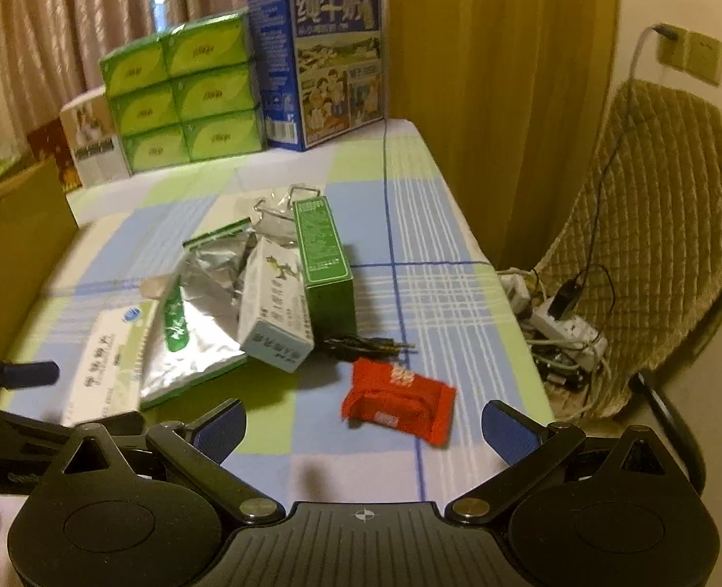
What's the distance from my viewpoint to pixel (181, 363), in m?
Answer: approx. 0.201 m
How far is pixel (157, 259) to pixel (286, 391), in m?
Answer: approx. 0.234 m
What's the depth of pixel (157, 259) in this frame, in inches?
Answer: approx. 13.7 in
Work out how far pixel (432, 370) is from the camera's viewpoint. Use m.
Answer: approx. 0.234 m
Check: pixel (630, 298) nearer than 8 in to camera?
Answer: no
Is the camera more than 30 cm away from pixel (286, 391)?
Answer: no
